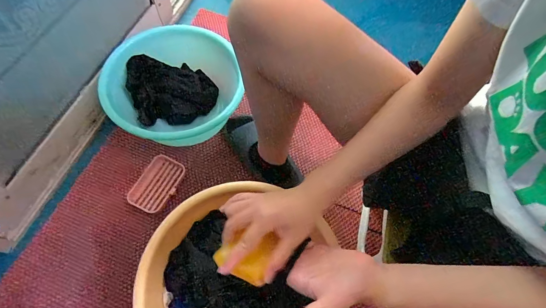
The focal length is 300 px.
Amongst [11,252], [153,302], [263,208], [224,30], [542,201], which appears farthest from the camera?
[224,30]

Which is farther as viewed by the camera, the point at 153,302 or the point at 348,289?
the point at 153,302

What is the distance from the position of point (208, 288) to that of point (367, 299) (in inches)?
14.11

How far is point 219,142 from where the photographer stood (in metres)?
0.76

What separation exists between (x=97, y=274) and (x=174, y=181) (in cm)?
29.6

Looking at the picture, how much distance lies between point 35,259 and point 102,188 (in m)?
0.20

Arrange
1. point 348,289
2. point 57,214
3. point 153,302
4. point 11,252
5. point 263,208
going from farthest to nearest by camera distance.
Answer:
point 57,214 > point 11,252 > point 153,302 > point 263,208 > point 348,289

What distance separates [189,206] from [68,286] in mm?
384

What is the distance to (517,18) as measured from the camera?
0.24m

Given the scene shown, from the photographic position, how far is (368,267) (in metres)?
0.34

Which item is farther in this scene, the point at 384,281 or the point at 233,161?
the point at 233,161

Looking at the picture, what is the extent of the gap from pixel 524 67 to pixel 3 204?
2.752 feet

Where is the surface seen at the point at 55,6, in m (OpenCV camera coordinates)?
(-0.427, -0.290, 0.594)

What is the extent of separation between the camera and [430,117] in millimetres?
370

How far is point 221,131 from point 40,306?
0.54 m

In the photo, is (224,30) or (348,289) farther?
(224,30)

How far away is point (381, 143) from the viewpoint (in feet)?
1.23

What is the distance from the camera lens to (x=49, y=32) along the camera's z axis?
604mm

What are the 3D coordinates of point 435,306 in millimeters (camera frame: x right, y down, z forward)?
(163, 153, 304)

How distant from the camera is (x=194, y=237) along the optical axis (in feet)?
2.04

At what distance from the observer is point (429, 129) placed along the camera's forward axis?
0.38 meters

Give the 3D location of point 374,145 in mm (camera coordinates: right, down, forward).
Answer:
(127, -11, 377)

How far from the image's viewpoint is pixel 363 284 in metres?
0.32
